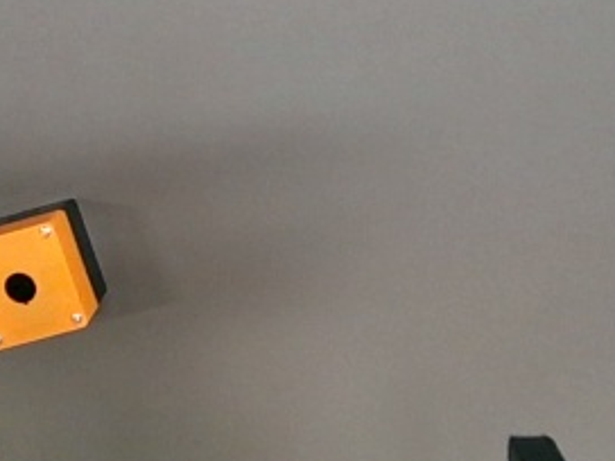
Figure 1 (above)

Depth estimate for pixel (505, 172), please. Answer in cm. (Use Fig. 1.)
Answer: 63.7
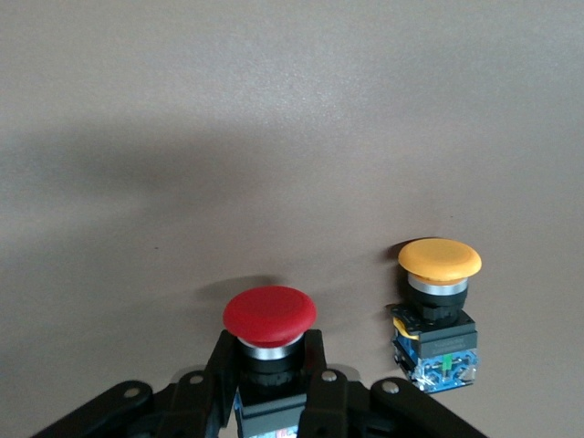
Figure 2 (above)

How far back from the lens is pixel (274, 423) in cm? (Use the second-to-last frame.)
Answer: 69.8
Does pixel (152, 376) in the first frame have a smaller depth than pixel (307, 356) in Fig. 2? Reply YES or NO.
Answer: NO
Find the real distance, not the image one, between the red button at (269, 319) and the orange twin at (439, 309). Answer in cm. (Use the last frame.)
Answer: 8.8
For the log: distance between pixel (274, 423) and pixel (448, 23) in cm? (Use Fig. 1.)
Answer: 33.3
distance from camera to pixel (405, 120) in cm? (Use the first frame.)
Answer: 62.6
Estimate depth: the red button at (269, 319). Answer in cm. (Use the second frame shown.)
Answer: 14.0
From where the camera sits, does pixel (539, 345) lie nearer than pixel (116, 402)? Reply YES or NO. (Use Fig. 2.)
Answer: NO
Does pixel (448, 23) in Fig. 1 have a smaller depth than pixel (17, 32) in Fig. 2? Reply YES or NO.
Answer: NO
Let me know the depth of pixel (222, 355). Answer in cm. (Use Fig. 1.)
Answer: 68.1
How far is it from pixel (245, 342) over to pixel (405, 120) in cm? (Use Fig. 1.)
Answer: 20.8
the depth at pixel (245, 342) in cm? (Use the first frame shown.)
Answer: 67.8
